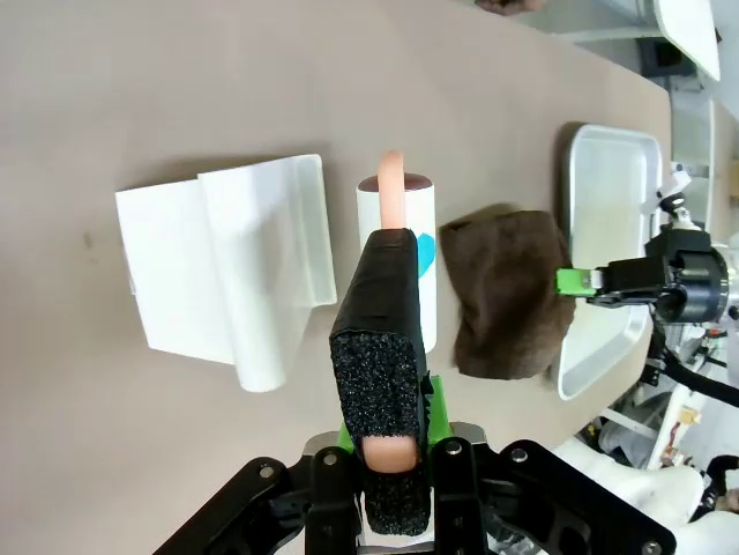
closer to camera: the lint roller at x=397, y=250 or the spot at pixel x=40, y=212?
the lint roller at x=397, y=250
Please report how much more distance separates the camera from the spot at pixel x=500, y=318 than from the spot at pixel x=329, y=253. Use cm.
about 10.4 cm
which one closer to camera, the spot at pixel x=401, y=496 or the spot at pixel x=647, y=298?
the spot at pixel x=401, y=496
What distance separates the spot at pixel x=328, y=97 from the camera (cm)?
about 27.3 cm
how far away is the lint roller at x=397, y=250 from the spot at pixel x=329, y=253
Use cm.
about 14.8 cm
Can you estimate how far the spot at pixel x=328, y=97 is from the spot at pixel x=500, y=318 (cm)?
about 25.2 cm
